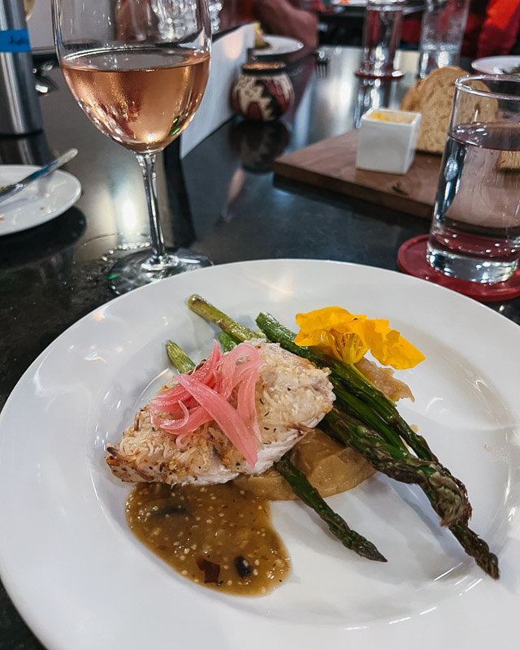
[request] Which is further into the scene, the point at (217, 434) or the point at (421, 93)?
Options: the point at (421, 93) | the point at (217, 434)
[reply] the point at (421, 93)
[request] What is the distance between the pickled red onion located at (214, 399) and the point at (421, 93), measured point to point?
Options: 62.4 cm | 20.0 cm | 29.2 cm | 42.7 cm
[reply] 42.7 cm
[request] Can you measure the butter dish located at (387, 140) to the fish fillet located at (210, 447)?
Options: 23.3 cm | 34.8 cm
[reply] 34.8 cm
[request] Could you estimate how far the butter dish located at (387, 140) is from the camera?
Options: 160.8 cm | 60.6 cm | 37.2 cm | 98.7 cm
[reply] 60.6 cm
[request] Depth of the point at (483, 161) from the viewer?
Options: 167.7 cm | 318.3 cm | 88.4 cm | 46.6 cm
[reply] 46.6 cm
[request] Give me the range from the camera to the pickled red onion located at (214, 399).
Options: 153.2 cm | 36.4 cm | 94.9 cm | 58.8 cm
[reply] 36.4 cm
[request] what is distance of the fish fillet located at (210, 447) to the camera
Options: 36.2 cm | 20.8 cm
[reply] 36.2 cm
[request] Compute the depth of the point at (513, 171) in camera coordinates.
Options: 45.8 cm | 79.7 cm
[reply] 45.8 cm
